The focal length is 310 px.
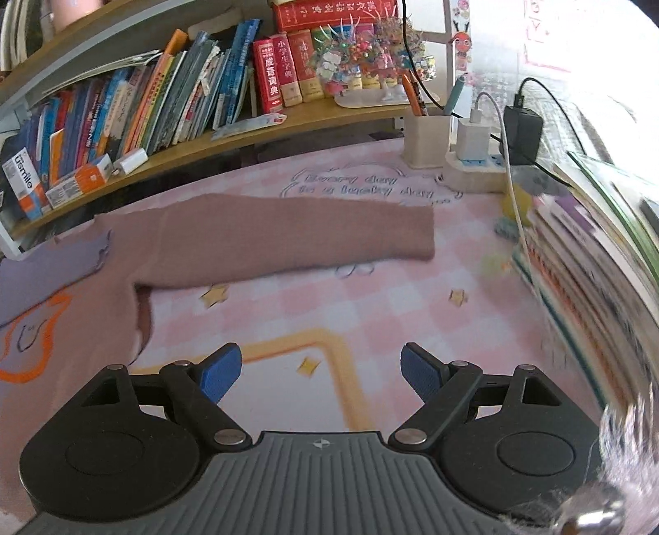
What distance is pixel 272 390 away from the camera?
19.3 cm

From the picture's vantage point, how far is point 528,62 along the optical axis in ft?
1.81

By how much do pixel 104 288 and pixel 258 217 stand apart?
0.19 metres

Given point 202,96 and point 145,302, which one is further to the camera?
point 202,96

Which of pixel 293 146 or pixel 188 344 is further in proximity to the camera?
pixel 293 146

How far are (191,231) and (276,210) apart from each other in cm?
9.6

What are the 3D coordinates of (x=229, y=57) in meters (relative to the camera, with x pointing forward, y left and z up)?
(0.397, 0.148, 0.356)

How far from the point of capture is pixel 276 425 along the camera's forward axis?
175 mm

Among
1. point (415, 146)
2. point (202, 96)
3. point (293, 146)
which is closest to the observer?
point (415, 146)

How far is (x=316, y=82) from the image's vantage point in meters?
0.49

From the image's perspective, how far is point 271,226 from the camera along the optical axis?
30.4 cm

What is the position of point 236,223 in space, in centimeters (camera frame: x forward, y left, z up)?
(31.2, 8.8, 5.4)

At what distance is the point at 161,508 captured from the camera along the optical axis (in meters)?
0.03

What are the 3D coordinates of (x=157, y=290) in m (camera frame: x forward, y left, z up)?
(0.274, 0.160, -0.016)

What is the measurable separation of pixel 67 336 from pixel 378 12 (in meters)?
0.64

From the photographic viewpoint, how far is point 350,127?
0.63m

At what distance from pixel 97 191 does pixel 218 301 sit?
0.38m

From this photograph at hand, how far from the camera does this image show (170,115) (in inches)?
16.81

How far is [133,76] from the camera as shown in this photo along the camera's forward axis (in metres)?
0.37

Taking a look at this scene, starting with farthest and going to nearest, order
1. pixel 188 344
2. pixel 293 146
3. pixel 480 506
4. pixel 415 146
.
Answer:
pixel 293 146 → pixel 415 146 → pixel 188 344 → pixel 480 506

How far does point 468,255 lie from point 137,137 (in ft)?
1.78

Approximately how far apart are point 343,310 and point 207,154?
357mm

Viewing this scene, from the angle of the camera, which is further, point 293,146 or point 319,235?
point 293,146
